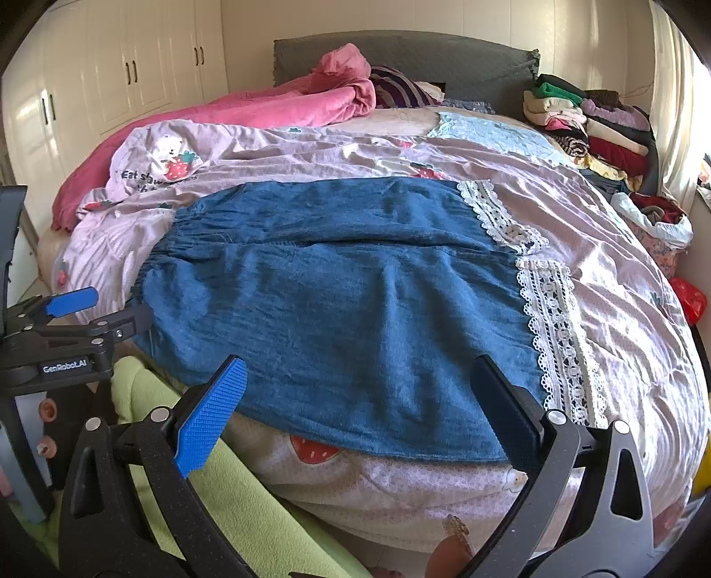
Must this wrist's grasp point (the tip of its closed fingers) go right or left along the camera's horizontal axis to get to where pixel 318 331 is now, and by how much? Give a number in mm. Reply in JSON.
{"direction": "left", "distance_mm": 30}

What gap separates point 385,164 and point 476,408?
1.468 feet

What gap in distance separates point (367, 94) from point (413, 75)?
0.967 meters

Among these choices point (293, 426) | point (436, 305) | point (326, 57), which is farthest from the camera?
point (326, 57)

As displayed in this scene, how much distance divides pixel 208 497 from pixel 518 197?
54.0cm

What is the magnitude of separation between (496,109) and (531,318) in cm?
204.0

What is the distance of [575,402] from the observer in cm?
15.4

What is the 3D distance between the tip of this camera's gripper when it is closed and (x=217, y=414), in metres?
0.071

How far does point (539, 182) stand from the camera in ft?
1.542

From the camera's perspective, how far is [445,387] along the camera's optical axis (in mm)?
178

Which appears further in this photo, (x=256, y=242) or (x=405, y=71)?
(x=405, y=71)

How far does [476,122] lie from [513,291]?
47.33 inches

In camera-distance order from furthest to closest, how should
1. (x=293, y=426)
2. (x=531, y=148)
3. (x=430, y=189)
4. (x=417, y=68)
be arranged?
(x=417, y=68)
(x=531, y=148)
(x=430, y=189)
(x=293, y=426)

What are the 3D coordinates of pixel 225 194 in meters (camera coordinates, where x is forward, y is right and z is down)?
(0.388, -0.207, -0.142)

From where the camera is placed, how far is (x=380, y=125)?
870mm

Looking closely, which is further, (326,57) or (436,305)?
(326,57)

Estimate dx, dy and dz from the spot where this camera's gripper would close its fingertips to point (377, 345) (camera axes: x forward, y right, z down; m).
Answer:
(0.074, 0.016, 0.010)

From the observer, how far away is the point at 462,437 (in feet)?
0.510

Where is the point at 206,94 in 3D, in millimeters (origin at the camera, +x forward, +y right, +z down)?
(1964, -1496, -1914)

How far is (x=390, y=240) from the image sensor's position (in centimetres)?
29.3

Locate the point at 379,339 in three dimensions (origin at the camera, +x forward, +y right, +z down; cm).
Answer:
(20.6, 1.9, 4.2)

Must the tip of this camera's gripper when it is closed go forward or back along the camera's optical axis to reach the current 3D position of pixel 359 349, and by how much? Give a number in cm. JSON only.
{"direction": "forward", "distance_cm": 7.6}

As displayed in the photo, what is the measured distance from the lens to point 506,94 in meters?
1.409

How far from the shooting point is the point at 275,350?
0.702ft

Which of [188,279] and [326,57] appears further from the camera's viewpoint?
[326,57]

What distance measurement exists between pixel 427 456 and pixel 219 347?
0.188 m

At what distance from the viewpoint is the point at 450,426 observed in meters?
0.161
